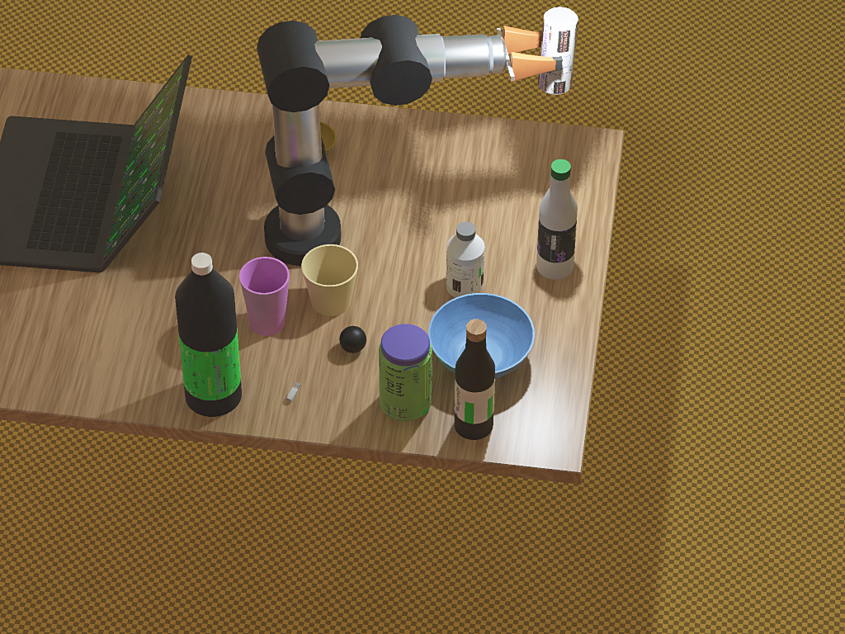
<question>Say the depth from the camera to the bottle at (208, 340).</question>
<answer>403 cm</answer>
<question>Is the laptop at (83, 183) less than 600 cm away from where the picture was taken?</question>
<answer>Yep</answer>
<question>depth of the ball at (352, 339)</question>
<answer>422 cm</answer>
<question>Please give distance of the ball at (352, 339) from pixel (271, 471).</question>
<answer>85 cm</answer>
